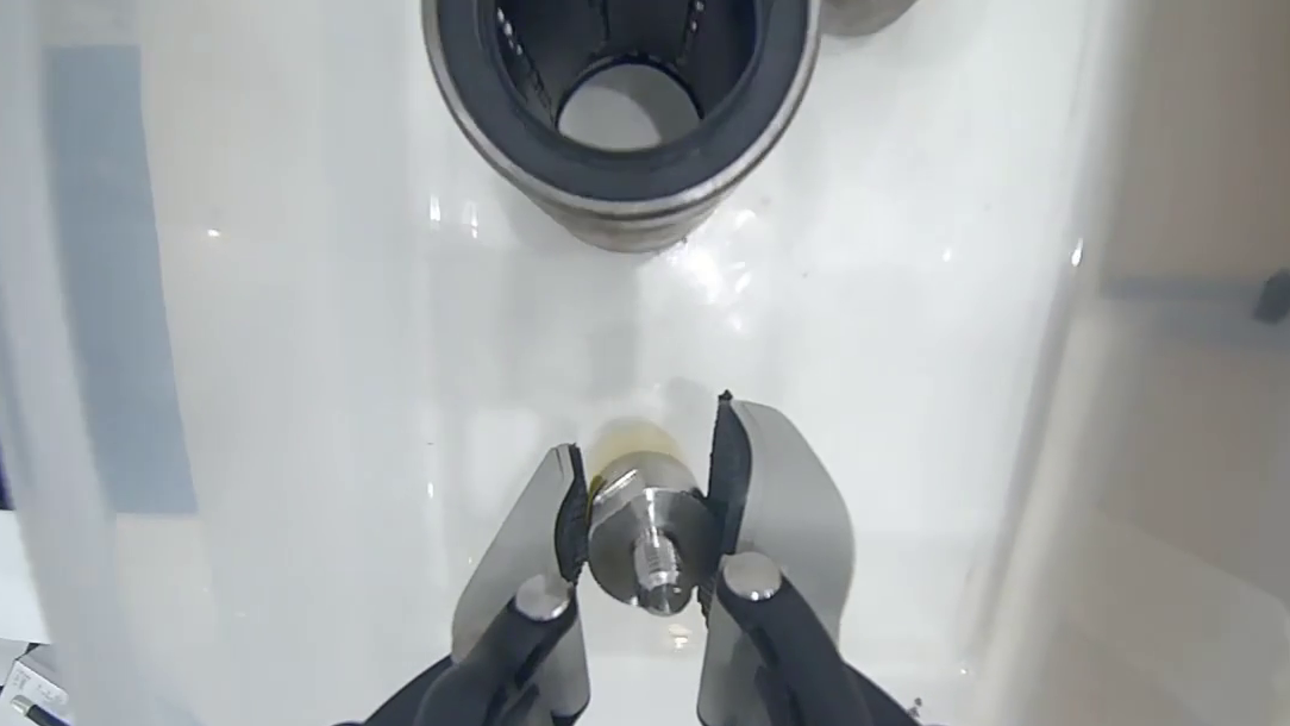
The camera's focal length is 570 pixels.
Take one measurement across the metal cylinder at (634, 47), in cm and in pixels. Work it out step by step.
True span ≈ 4.9 cm
Edge pixels: (427, 47), (815, 47)
Span in the image = 815 − 427 = 388 px
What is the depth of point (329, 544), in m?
0.160
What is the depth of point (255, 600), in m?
0.160
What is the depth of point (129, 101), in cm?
12.5
